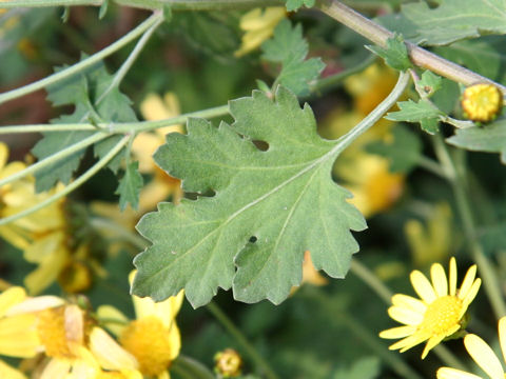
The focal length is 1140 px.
How much distance separates the camera from the yellow flower seen at 431,307? Answer in centimetres. Answer in a sentence.
Answer: The camera is separated from the yellow flower seen at 431,307 by 22.8cm.
the depth at the midrib of leaf seen at 313,163? Answer in centimetres. Answer in a sentence.
Answer: The image puts the midrib of leaf seen at 313,163 at a depth of 23.6cm.
30cm — is the yellow disk floret seen at 482,102 closer than that to the camera? (yes/no)
Answer: Yes.
